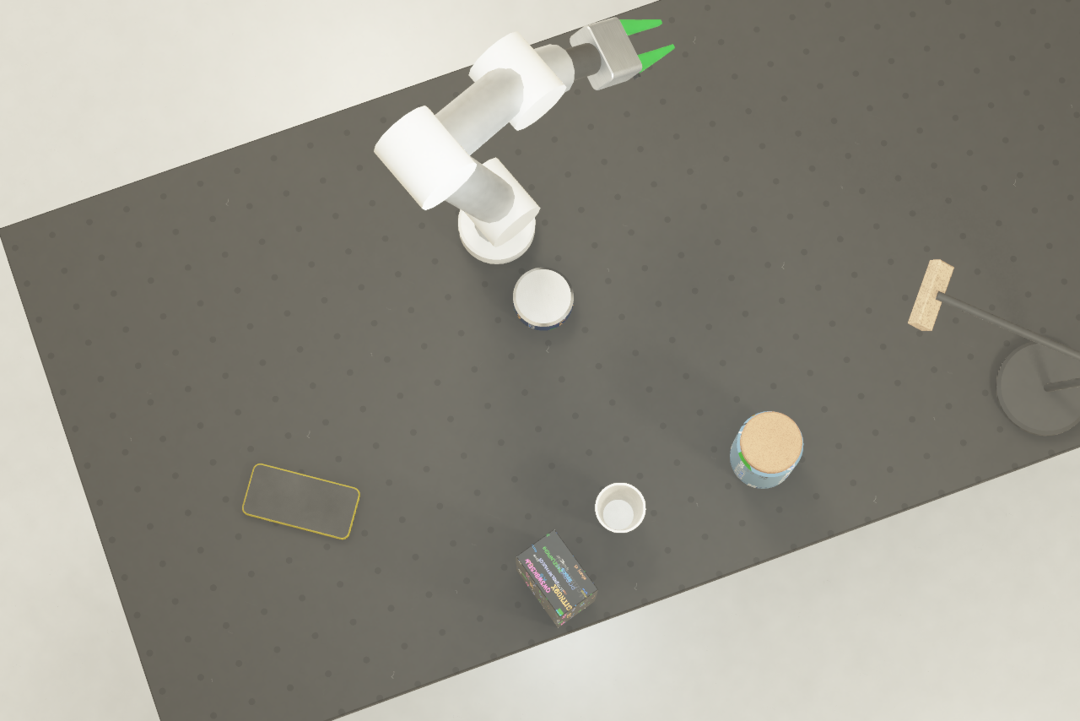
The depth of the can at 542,299 is 3.37 m.
Seen from the camera, the phone at 301,501 lies at a depth of 3.34 m.
The cup at 620,507 sits 3.34 m from the camera.
From where the picture was taken, the spot at pixel 1015,385 is about 3.37 m away.
The direct distance between the spot at pixel 923,301 and the phone at 301,501 works out to 0.89 m.
The camera depth at the box at 556,578 is 3.16 m.
